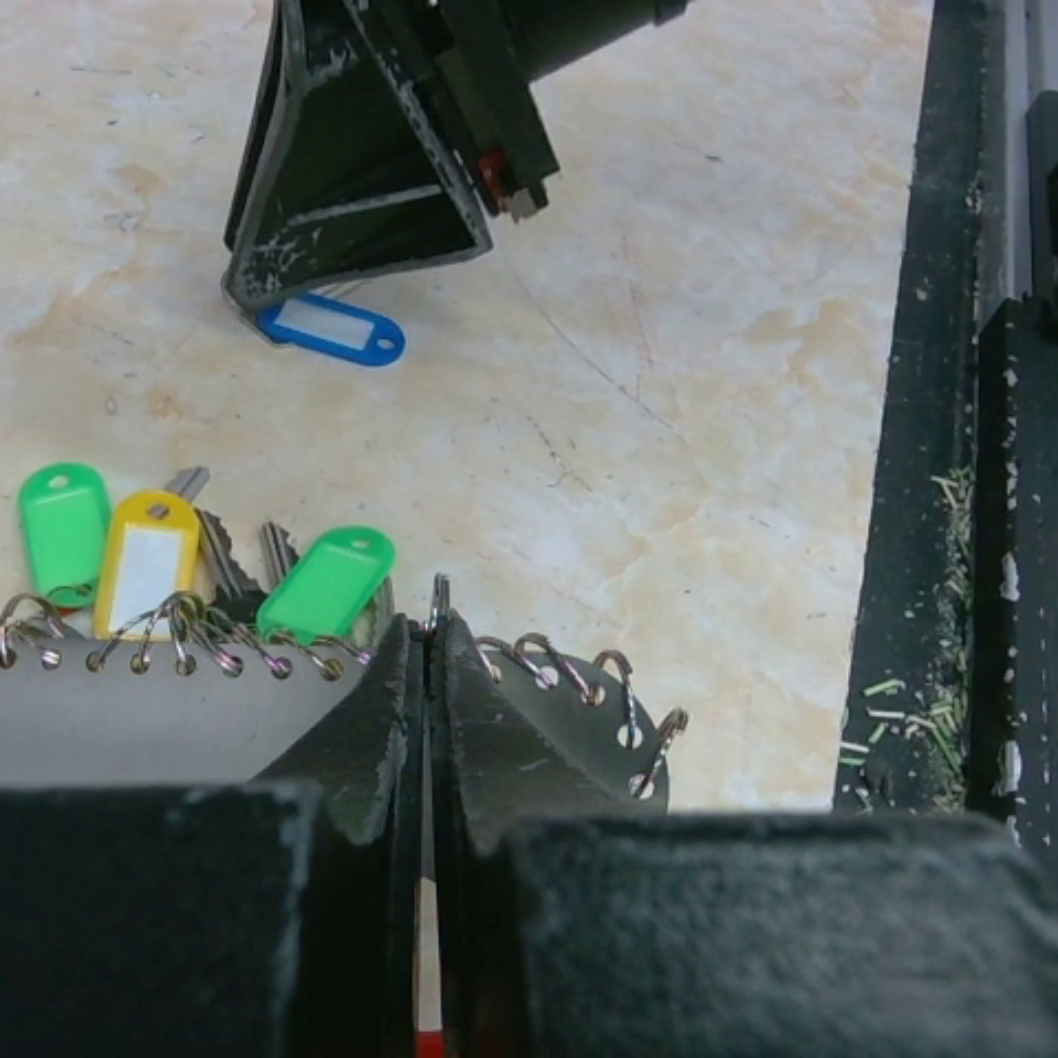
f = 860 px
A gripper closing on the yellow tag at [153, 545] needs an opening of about 22 mm.
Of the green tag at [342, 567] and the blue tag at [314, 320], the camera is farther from the blue tag.
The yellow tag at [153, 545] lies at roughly 217 mm from the camera.
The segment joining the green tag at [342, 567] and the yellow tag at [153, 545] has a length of 48 mm.
